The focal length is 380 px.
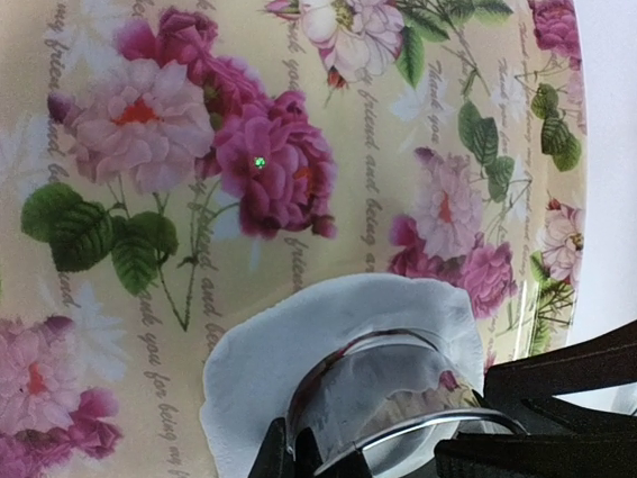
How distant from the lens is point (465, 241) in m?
0.118

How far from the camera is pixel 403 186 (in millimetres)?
104

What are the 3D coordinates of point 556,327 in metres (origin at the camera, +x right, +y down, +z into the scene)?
(0.105, 0.039, 0.144)

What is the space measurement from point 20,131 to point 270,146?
59 millimetres

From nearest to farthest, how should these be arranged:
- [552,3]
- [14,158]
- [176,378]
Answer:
[14,158], [176,378], [552,3]

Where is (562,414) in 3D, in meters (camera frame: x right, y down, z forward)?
(0.069, 0.050, 0.086)

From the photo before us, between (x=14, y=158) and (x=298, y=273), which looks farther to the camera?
(x=298, y=273)

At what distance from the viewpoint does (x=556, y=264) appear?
141 millimetres

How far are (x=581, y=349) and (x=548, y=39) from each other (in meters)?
0.123

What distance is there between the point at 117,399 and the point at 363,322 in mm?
68

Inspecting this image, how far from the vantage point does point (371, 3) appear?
92mm

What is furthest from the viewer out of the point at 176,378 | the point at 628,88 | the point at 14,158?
the point at 628,88

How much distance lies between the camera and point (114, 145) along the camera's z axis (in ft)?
0.240

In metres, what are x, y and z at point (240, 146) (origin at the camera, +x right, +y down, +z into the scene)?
(-0.018, -0.021, 0.084)

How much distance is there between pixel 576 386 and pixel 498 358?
0.064 m

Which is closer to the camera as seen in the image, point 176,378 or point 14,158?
point 14,158

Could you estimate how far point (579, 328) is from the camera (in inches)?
6.99

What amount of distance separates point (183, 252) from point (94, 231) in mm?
21

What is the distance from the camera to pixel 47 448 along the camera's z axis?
0.245ft

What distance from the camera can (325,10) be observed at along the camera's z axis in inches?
3.44

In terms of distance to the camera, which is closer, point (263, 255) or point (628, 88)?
point (263, 255)

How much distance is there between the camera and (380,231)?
4.05 inches

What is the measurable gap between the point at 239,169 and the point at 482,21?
10.0 cm
